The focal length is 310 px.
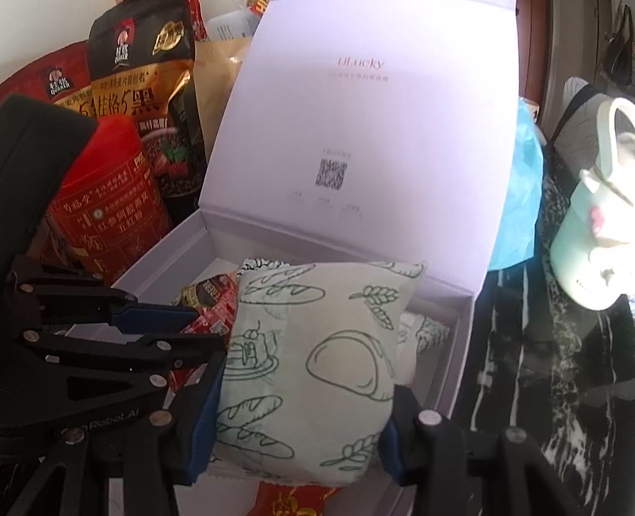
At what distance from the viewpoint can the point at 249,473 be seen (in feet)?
0.26

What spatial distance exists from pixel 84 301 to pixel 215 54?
9.51 inches

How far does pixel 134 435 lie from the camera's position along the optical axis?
6.0 cm

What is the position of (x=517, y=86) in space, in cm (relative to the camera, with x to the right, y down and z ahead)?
(13.4, -11.4, 14.7)

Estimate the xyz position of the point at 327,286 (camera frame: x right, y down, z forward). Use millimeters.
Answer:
(3, 9, 99)

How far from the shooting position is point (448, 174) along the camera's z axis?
169 mm

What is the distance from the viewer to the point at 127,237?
0.705 ft

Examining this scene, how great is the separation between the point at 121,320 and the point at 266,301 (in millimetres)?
94

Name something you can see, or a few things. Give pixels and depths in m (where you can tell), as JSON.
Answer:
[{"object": "dark marbled counter", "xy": [546, 382], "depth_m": 0.172}, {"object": "puffy pale bread packet", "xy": [311, 362], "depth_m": 0.085}, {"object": "pale green kettle", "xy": [610, 212]}]

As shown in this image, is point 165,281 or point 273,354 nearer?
point 273,354

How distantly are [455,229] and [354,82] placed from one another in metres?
0.12

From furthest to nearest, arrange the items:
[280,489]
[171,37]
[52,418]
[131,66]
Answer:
[131,66] > [171,37] > [280,489] > [52,418]

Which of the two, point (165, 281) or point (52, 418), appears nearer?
point (52, 418)

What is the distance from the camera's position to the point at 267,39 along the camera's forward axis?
0.21m

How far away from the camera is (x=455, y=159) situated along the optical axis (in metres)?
0.17

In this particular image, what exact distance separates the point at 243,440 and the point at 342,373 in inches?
1.39

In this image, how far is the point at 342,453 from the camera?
2.68 inches

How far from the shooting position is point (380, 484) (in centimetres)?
13.6
